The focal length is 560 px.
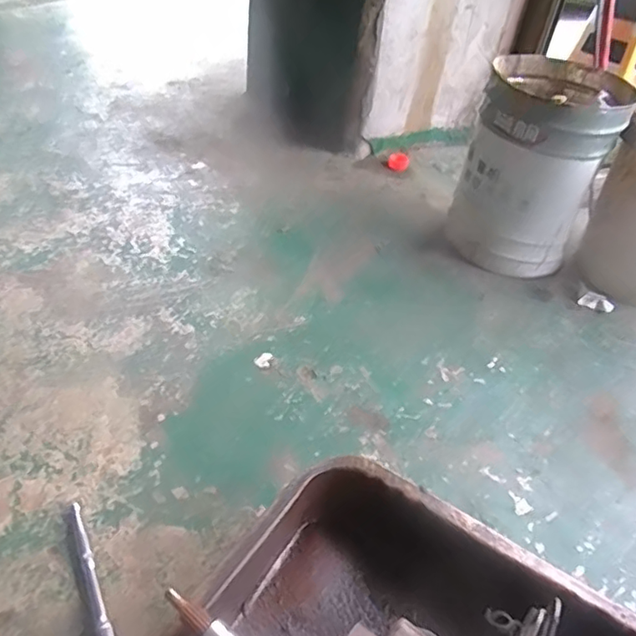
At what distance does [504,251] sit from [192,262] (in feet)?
1.939

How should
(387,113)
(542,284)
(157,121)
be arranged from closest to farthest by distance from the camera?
(542,284) < (387,113) < (157,121)

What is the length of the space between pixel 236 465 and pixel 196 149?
3.149ft

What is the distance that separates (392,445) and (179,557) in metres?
0.311

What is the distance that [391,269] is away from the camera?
3.536ft

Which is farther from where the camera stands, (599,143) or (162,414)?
(599,143)

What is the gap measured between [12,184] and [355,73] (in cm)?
81.2

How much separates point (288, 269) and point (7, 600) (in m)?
0.671

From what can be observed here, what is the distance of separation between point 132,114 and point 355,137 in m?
0.628

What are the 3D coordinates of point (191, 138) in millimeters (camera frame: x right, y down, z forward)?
(-328, -464, 1464)

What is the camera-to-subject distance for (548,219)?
1016 millimetres

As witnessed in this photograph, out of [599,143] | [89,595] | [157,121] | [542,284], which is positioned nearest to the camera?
[89,595]

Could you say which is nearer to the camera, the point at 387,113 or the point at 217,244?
the point at 217,244

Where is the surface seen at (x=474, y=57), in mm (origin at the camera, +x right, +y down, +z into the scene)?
(385, -642, 1407)

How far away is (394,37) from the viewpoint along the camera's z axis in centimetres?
128.0

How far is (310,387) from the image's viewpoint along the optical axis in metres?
0.839

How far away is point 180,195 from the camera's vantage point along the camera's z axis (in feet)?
4.002

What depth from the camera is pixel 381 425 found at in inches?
31.08

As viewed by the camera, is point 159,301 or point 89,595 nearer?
point 89,595

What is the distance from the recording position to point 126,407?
0.777m

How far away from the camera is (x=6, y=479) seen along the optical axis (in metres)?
0.675

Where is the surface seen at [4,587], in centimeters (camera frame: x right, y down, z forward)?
(-33.2, 28.5, 58.3)

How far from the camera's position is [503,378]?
35.04 inches
